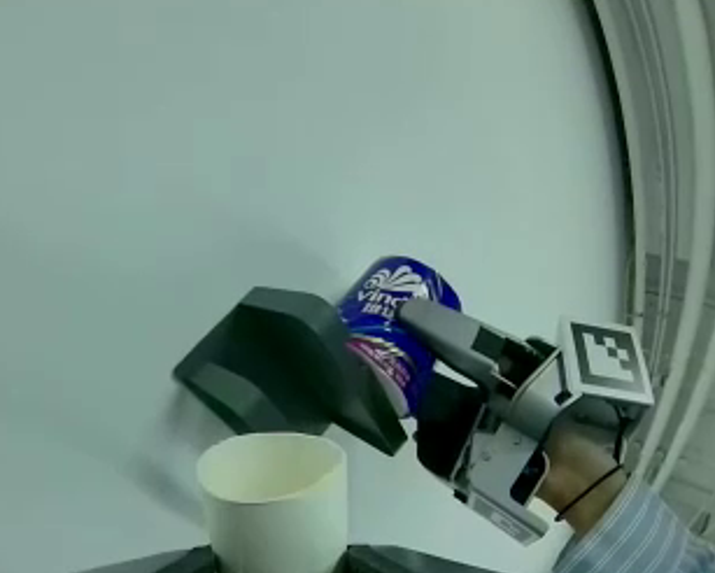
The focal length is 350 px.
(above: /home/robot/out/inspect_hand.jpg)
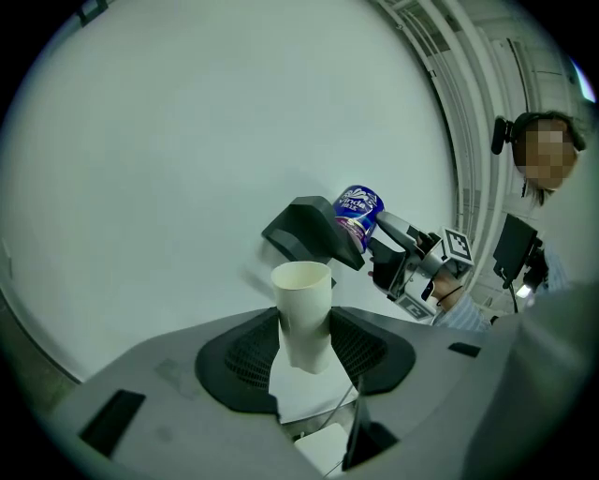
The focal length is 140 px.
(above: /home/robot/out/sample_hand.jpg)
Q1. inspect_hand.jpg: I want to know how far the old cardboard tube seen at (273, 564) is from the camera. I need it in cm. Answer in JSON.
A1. {"estimate_cm": 6.6}

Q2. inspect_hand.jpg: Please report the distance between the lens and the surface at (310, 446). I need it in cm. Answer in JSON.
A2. {"estimate_cm": 8.9}

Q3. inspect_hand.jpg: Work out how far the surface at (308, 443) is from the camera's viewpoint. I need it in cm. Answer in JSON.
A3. {"estimate_cm": 8.9}

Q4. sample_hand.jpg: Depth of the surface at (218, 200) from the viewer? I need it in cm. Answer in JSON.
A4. {"estimate_cm": 20.5}

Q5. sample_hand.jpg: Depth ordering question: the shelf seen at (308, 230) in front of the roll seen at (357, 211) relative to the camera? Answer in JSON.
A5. {"estimate": false}

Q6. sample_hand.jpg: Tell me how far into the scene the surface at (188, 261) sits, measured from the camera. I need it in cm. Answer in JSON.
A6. {"estimate_cm": 20.0}

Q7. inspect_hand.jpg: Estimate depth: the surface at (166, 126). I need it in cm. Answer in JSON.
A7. {"estimate_cm": 22.7}

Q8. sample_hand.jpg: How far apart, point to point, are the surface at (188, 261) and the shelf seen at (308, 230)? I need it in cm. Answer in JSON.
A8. {"estimate_cm": 22.9}

